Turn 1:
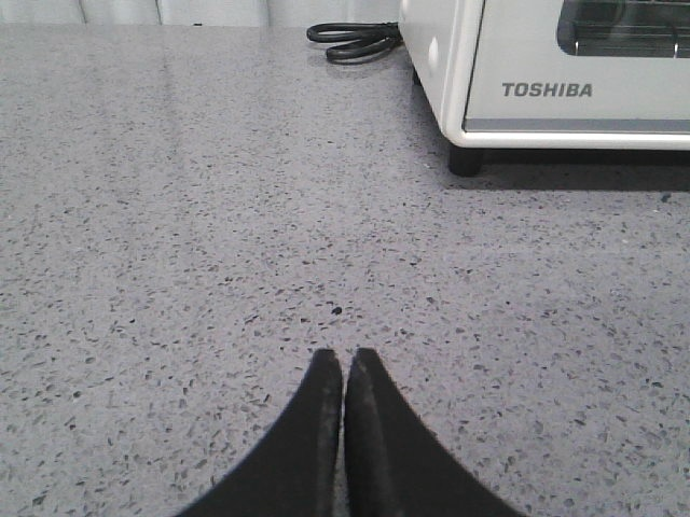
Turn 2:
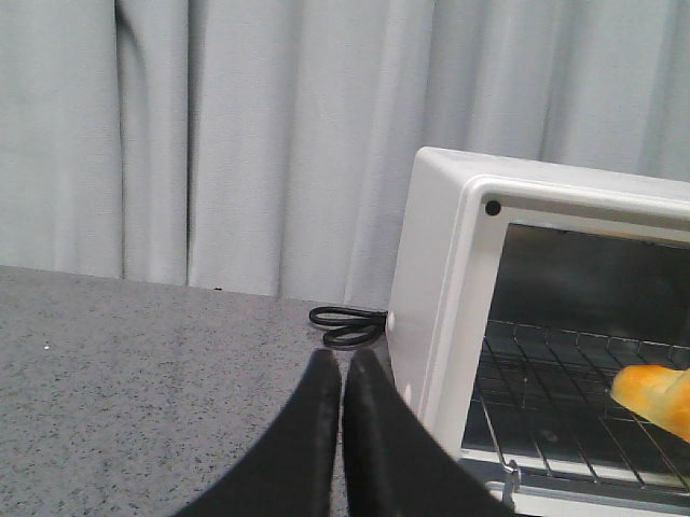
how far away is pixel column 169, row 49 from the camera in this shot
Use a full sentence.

The distance from the camera to pixel column 169, row 49 is 569 mm.

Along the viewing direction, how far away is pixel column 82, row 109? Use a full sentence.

The distance between the lens and pixel column 82, row 109 is 586 mm.

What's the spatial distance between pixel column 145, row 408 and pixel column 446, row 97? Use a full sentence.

Taking depth into account, pixel column 145, row 408 and pixel column 446, row 97 are 449 mm apart.

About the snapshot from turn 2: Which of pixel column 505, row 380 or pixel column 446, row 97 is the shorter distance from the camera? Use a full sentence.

Between pixel column 505, row 380 and pixel column 446, row 97, the lens is nearest to pixel column 505, row 380.

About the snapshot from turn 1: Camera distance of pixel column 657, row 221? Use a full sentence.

The distance from the camera to pixel column 657, row 221 is 243 mm.

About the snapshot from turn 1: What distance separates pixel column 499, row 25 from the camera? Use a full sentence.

Relative to the camera, pixel column 499, row 25 sits at a depth of 219 mm.

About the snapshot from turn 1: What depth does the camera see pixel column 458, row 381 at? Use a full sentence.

Pixel column 458, row 381 has a depth from the camera of 171 mm.

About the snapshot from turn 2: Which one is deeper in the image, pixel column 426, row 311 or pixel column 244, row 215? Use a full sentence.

Of the two, pixel column 244, row 215 and pixel column 426, row 311, the farther is pixel column 244, row 215.

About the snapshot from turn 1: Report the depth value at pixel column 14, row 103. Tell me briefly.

The depth at pixel column 14, row 103 is 366 mm.

